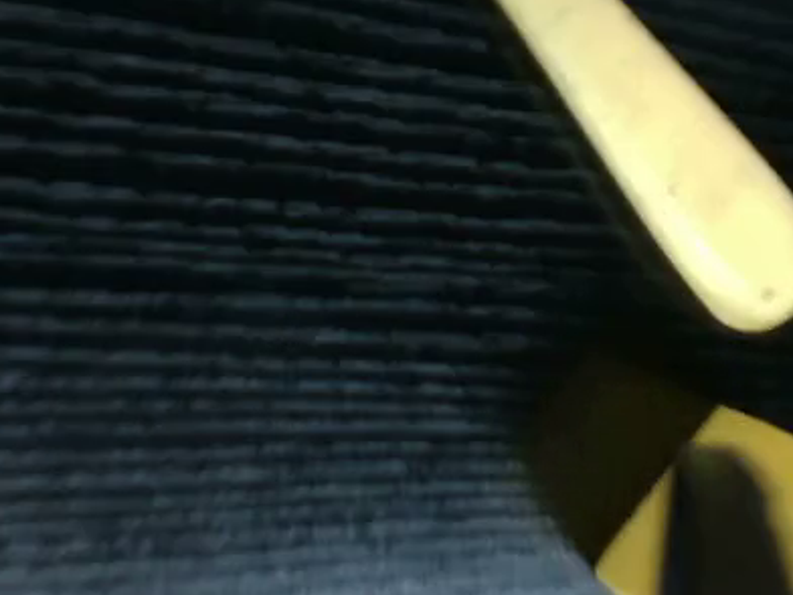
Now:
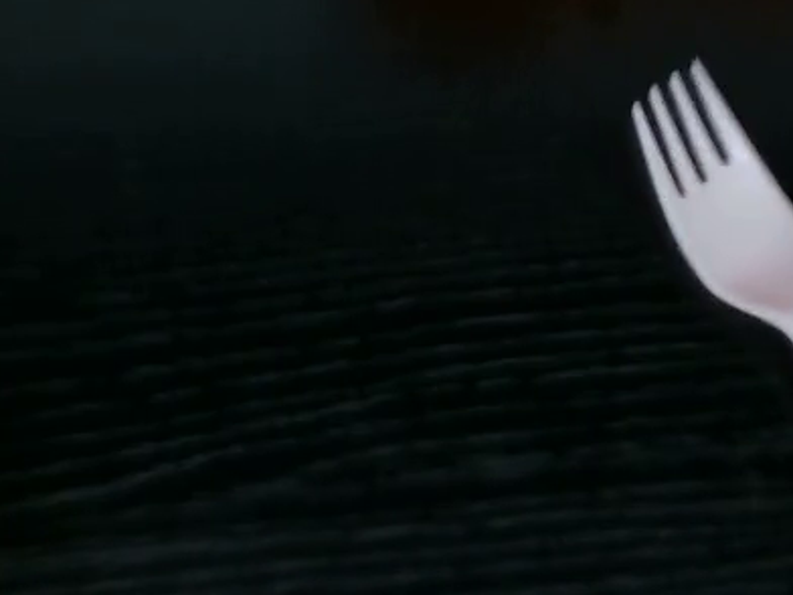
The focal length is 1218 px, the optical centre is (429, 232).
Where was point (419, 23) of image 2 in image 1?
out of view
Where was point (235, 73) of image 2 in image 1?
out of view
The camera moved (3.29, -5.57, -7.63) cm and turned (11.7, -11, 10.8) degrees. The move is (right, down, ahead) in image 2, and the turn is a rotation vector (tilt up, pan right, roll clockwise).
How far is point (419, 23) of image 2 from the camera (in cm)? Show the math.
Match in image 1: out of view, so can't triangulate
Depth by eye: about 26.6 cm
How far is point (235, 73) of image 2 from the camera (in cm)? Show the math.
Match in image 1: out of view, so can't triangulate
Depth by eye: about 25.4 cm
